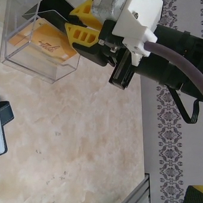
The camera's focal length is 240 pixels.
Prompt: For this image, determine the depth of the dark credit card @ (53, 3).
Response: Around 278 millimetres.

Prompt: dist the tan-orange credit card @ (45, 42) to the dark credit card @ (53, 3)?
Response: Around 49 millimetres.

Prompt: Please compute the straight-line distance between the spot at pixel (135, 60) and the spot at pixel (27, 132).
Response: Around 175 millimetres.

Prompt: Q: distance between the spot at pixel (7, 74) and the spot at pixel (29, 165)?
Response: Around 127 millimetres.

